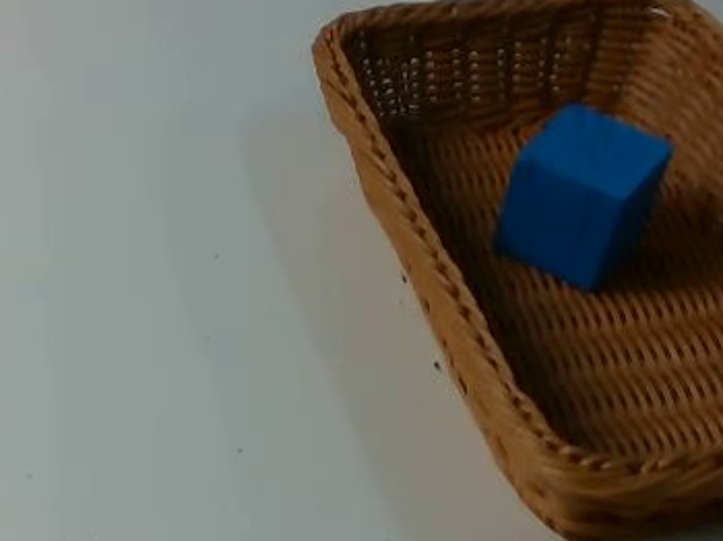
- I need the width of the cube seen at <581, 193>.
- Just about 6.5 centimetres.
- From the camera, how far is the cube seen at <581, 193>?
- Roughly 53.6 centimetres.
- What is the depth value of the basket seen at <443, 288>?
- The depth is 49.0 centimetres.
